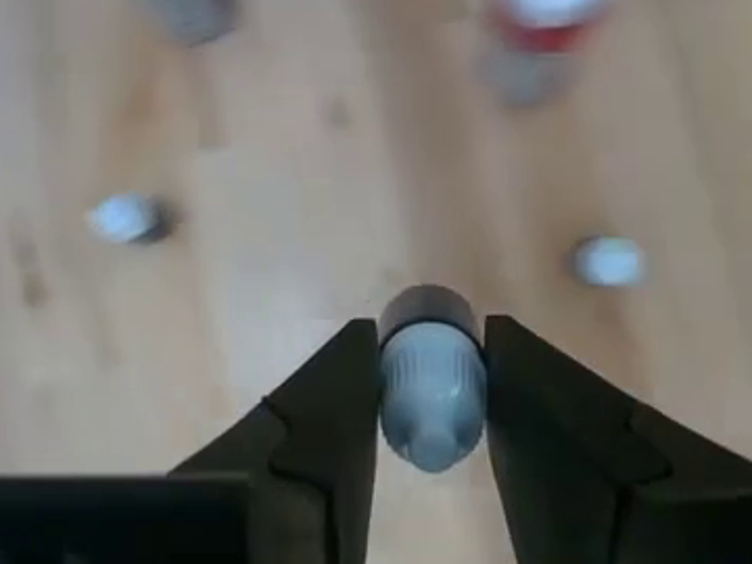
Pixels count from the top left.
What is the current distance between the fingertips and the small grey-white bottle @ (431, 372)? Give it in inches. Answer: Approx. 0.7 inches
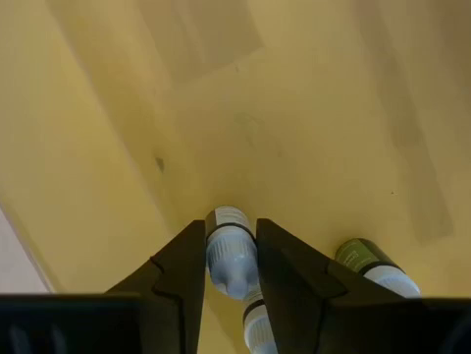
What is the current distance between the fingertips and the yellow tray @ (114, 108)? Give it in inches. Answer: Approx. 2.8 inches
